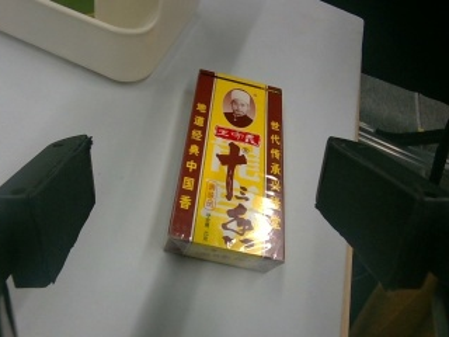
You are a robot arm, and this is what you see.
- Can I get the width of the seasoning box @ (226, 221)?
- 5.6 cm
- Depth reading at the seasoning box @ (226, 221)?
- 15.1 cm
